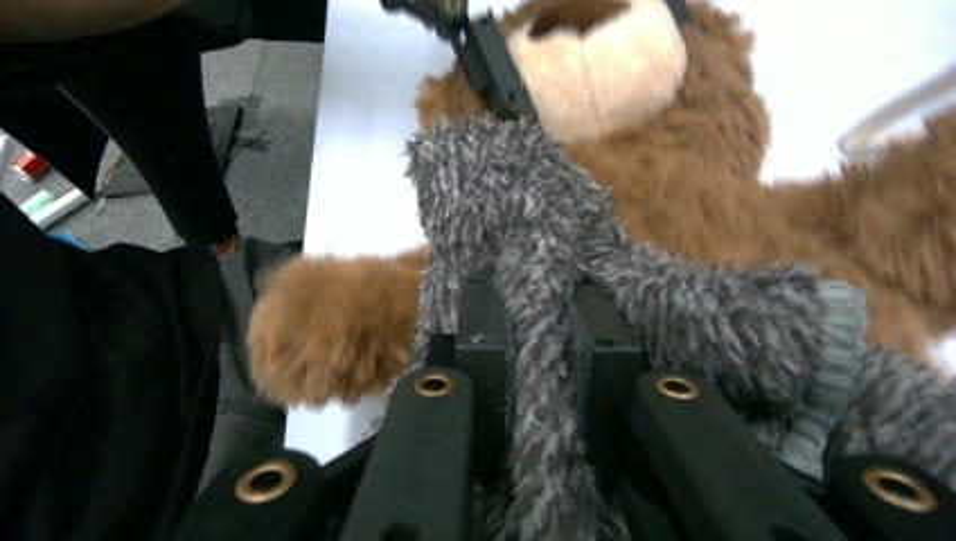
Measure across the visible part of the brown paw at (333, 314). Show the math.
Real size ≈ 4.3 cm
Opposite edges: (333, 260), (333, 397)
Apparent size = 397 - 260 = 137 px
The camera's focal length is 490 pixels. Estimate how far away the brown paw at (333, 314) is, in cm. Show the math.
Distance from the camera = focal length * real size / apparent size = 490 * 4.3 / 137 = 15.4 cm
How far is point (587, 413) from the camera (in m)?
0.075
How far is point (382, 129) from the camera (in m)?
0.308
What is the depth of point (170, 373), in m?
0.292
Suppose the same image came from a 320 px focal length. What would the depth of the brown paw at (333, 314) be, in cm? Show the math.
Distance from the camera = focal length * real size / apparent size = 320 * 4.3 / 137 = 10.0 cm
